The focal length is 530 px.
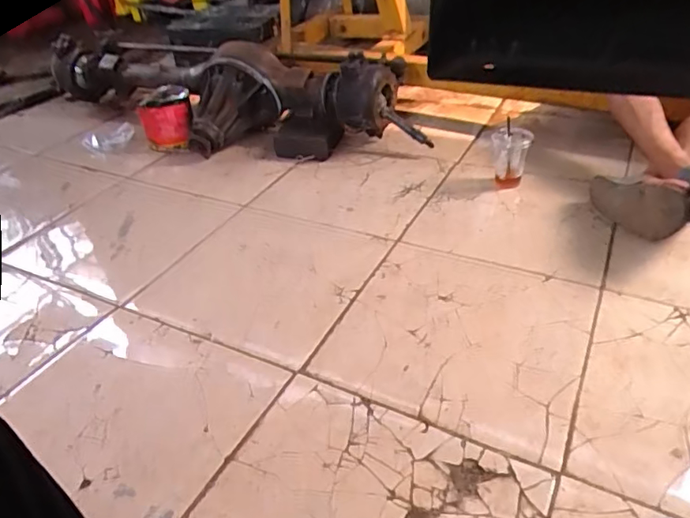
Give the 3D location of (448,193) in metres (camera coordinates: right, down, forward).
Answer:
(0.232, -0.149, 1.194)

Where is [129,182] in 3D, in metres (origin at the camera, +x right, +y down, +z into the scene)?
(-0.500, -0.179, 1.230)

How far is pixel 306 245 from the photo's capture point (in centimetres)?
105.7

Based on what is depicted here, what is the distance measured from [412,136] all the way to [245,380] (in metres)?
0.801

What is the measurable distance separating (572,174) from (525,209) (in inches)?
7.33

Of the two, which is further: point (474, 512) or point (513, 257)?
point (513, 257)

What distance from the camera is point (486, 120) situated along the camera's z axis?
61.36 inches

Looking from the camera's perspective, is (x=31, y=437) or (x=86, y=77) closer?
(x=31, y=437)

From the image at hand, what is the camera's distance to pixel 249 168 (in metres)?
1.274

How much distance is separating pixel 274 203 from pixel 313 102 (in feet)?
1.014

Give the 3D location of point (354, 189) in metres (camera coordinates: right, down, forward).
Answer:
(0.022, -0.157, 1.201)

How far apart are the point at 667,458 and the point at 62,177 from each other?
51.81 inches

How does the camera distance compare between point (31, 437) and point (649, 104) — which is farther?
point (649, 104)

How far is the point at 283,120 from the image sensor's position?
1398 mm

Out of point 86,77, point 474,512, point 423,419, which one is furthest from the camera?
point 86,77

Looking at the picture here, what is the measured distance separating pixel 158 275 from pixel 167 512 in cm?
49.8

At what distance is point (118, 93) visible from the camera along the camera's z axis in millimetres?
1479

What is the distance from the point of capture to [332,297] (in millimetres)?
947

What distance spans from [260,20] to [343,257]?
0.915 metres

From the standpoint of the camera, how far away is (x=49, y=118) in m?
1.419

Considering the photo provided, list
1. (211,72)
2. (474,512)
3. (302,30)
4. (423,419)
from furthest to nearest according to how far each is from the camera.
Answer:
(302,30), (211,72), (423,419), (474,512)

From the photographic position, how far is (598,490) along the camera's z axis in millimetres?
662

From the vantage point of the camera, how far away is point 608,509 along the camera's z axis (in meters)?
0.643
